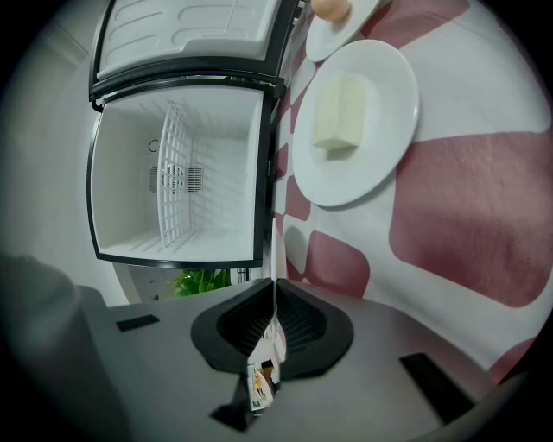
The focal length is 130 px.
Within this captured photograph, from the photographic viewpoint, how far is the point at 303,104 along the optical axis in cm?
13.5

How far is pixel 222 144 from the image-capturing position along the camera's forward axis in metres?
0.403

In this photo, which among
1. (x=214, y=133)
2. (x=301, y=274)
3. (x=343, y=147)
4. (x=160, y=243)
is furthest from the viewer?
(x=214, y=133)

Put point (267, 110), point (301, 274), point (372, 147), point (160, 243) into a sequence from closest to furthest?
1. point (372, 147)
2. point (301, 274)
3. point (267, 110)
4. point (160, 243)

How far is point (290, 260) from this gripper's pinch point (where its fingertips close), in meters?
0.102

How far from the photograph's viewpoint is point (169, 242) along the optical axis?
284 millimetres

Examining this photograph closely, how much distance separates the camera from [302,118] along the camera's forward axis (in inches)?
5.67

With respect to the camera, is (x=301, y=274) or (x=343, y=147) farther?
(x=301, y=274)

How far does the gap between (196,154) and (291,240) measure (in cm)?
43.3

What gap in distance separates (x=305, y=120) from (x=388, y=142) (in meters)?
0.121

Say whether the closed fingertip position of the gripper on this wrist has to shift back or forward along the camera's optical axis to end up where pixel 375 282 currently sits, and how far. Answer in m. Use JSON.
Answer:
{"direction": "back", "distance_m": 0.039}

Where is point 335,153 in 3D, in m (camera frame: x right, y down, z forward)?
(0.052, -0.057, 0.103)

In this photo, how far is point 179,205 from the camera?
349 millimetres

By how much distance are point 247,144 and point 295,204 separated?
0.355m

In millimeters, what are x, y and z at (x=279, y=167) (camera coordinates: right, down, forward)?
(6, -105, 264)

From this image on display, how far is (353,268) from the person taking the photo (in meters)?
0.087

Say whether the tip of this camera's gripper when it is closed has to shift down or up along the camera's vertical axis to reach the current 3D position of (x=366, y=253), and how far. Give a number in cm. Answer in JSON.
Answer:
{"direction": "up", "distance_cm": 2.9}

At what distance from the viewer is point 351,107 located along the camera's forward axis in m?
0.066

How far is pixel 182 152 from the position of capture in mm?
328

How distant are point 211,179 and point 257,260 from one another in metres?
0.318

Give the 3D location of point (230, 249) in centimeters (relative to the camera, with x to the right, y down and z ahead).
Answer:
(-11.2, 7.5, 30.1)

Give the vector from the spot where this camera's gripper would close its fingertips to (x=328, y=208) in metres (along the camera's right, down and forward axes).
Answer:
(0.056, -0.062, 0.012)

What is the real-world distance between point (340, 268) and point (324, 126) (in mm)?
113

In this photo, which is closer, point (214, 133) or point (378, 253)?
point (378, 253)

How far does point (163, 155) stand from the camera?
23.1 cm

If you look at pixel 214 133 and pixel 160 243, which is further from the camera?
pixel 214 133

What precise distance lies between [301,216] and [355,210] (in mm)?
87
